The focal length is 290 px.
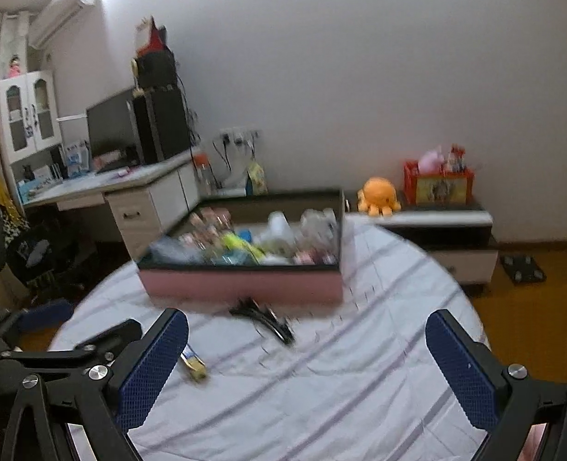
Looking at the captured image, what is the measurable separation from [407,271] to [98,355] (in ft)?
1.146

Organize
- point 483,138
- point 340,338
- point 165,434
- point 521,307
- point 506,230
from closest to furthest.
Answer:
point 165,434, point 340,338, point 521,307, point 483,138, point 506,230

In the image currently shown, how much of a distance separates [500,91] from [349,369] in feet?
5.167

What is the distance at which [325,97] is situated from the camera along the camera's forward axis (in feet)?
4.285

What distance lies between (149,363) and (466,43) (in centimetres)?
162.9

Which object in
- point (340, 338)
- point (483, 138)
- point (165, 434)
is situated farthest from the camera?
point (483, 138)

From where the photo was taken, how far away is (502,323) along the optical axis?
951 millimetres

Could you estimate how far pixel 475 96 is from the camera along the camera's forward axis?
109.3 cm

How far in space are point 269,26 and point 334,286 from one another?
1412mm

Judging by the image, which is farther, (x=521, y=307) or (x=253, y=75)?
(x=253, y=75)

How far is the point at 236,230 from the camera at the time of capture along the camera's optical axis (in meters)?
0.531

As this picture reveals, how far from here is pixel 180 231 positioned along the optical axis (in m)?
0.485

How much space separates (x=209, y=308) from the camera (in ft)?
1.144

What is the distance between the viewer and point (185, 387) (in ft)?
0.788

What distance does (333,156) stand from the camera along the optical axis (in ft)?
4.718

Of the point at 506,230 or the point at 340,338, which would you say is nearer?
the point at 340,338

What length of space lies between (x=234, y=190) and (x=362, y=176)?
709 mm

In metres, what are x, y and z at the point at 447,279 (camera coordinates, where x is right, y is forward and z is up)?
(0.211, 0.321, -0.063)

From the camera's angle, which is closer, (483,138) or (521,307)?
(521,307)

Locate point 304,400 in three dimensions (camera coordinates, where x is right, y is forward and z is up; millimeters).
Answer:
(16, 216, -147)

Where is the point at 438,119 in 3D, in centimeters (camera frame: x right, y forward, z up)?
(77.1, 120.7, 56.7)

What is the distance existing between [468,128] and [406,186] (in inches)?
19.12

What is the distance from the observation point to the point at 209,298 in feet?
1.181
